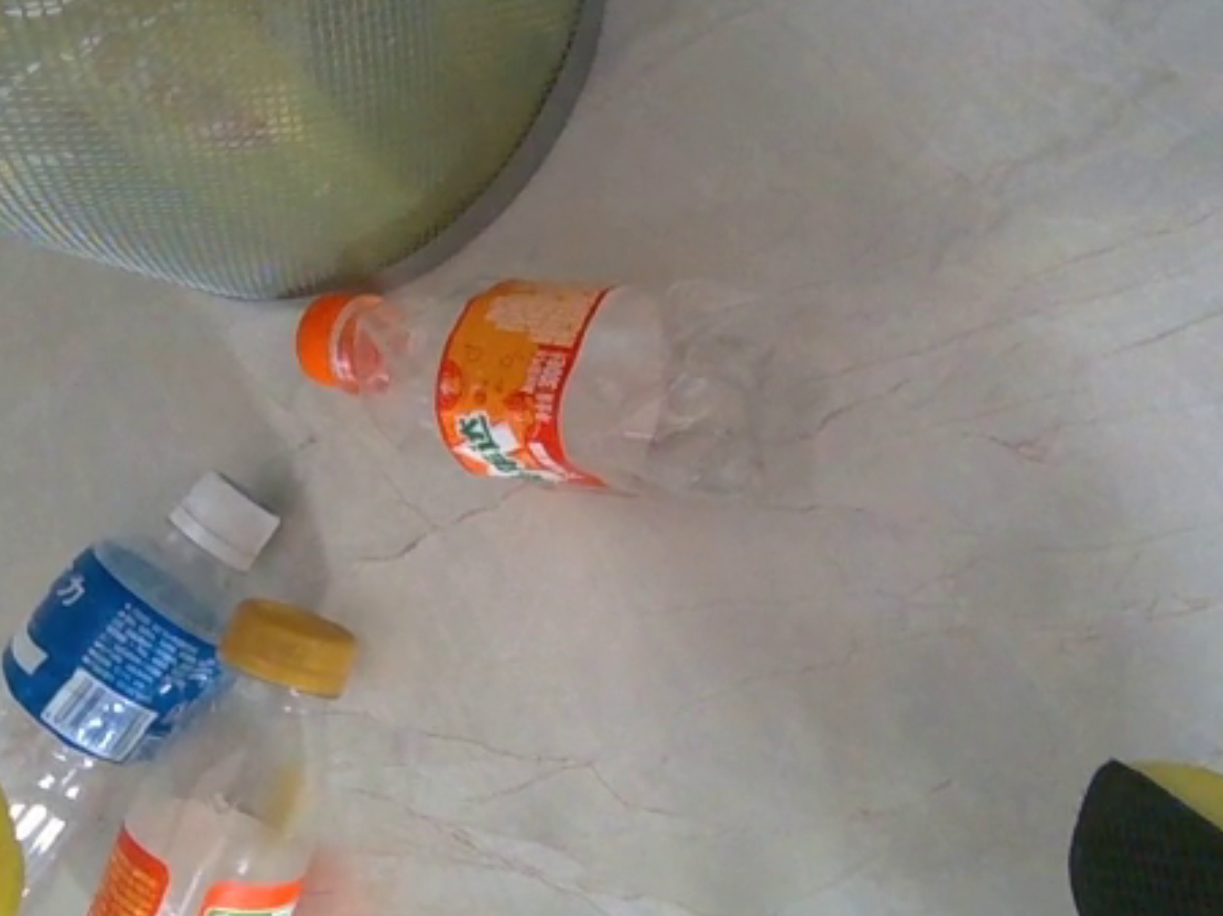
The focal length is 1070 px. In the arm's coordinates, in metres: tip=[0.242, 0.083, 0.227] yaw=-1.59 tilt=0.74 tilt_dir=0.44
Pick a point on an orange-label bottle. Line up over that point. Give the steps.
Orange-label bottle: at (515, 343)
Spot straight below the gripper: (846, 687)
Offset right in the image ≈ -0.073 m
Offset up in the image ≈ 0.092 m
Image right, in the arm's axes = (cos(yaw), sin(yaw)) = (cos(-1.59), sin(-1.59)) = (-0.019, -1.000)
Image up, in the arm's axes = (-sin(yaw), cos(yaw)) = (1.000, -0.019)
Move = offset right * image right + offset up * image up = -0.073 * (-0.019, -1.000) + 0.092 * (1.000, -0.019) = (0.093, 0.071) m
Goal = tip + move = (0.242, 0.083) + (0.093, 0.071) = (0.335, 0.154) m
Length of the move = sqrt(0.093^2 + 0.071^2) = 0.117 m
Lined up before the move (within 0.02 m)? 0.117 >= 0.02, so no
